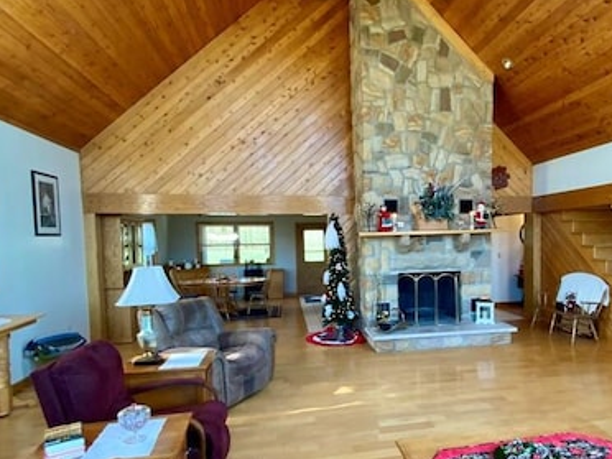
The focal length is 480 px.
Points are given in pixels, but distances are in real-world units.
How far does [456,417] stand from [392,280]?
284cm

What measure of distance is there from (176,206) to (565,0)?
211 inches

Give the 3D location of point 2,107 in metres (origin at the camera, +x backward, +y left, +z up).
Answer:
(-5.15, 2.80, 1.13)

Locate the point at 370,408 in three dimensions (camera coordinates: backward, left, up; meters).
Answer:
(-3.97, -0.57, -1.54)

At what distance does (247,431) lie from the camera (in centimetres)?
368

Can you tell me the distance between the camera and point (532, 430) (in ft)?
8.37

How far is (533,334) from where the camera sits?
20.8 ft

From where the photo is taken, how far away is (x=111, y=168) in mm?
7058

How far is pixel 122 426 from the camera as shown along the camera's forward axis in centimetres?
242

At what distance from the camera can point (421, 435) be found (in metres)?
3.34

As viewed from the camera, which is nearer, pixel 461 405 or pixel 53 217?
pixel 461 405

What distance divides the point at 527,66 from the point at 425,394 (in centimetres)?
420

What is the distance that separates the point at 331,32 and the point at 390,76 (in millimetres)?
1427

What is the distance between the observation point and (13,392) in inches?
200

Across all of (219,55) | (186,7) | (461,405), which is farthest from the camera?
(219,55)

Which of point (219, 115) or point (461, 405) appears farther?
point (219, 115)

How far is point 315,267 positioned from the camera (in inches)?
469

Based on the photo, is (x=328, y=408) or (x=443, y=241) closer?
(x=328, y=408)

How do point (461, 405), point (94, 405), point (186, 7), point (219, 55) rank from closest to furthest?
point (94, 405)
point (461, 405)
point (186, 7)
point (219, 55)

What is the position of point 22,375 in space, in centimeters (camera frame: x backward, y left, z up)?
(-529, 281, -151)

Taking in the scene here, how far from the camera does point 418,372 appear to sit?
488cm

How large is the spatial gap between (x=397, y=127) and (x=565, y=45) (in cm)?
225

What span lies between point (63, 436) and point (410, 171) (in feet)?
17.0
